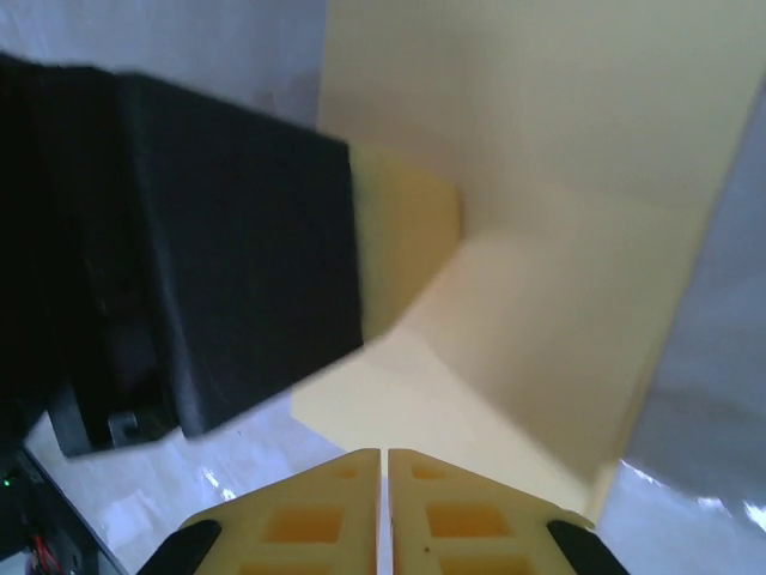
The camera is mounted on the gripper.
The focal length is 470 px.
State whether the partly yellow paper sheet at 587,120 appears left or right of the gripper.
Going by the photo, right.
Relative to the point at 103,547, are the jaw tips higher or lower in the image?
The jaw tips are higher in the image.
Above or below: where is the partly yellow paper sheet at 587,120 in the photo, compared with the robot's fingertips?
In the photo, the partly yellow paper sheet at 587,120 is above the robot's fingertips.
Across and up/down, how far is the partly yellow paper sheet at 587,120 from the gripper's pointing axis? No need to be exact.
Move 4 cm right and 6 cm up.
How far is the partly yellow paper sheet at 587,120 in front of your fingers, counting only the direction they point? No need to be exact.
Estimated 3 cm.
